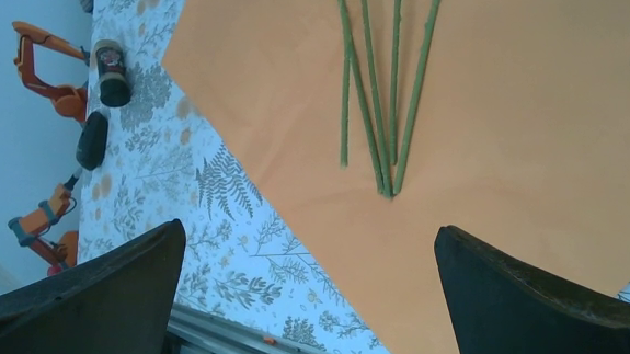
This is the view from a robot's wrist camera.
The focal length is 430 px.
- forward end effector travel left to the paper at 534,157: 10.7 cm
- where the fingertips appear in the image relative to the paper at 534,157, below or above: Below
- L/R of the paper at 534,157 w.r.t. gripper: Right
